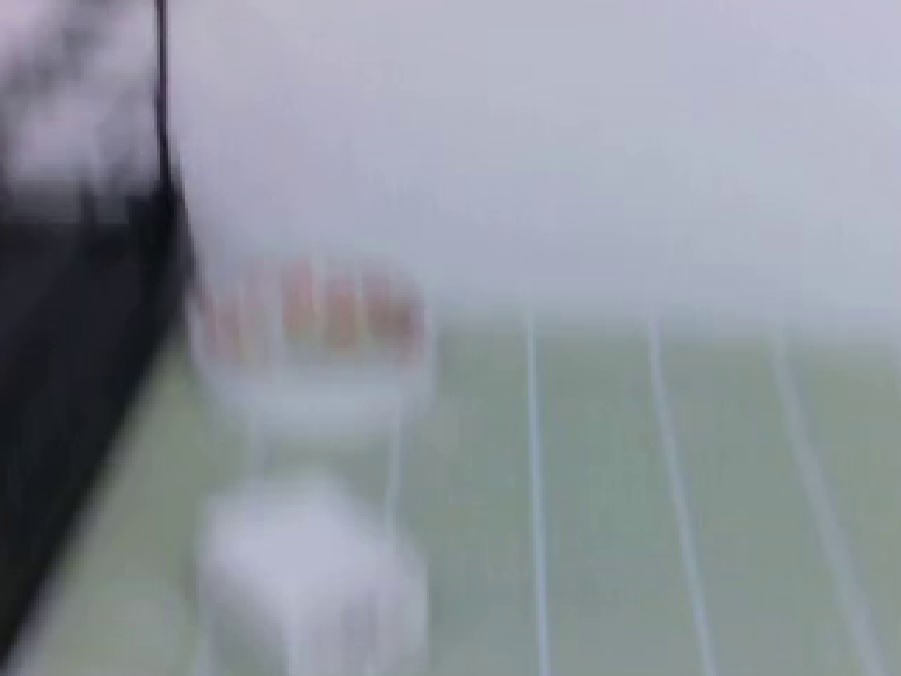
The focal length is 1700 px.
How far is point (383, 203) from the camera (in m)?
0.70
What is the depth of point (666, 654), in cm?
50.3
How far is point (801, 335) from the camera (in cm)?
70.7
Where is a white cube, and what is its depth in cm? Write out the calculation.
Position in the image: (312, 584)
Opposite edges: (244, 646), (379, 519)
Size in pixels = sqrt((379 - 244)^2 + (646 - 519)^2) = 185 px
Actual size ≈ 5.3 cm
Distance = focal length * actual size / size in pixels = 1700 * 5.3 / 185 = 48.7 cm
